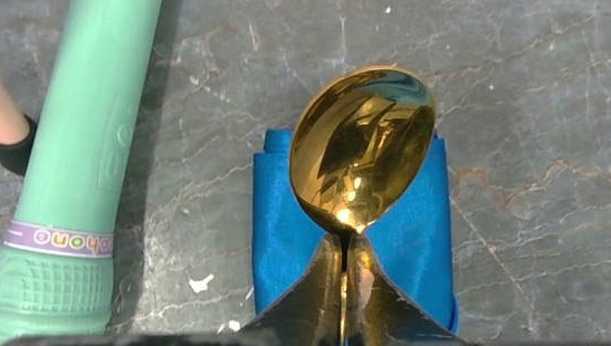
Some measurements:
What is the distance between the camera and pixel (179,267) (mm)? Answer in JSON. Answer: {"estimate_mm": 220}
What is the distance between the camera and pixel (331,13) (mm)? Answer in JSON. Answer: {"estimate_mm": 230}
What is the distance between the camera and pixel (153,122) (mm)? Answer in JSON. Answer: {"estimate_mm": 224}
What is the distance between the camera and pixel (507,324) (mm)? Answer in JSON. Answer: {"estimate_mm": 225}
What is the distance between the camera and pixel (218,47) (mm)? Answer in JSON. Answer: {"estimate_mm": 227}
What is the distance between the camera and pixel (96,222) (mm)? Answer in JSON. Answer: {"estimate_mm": 190}
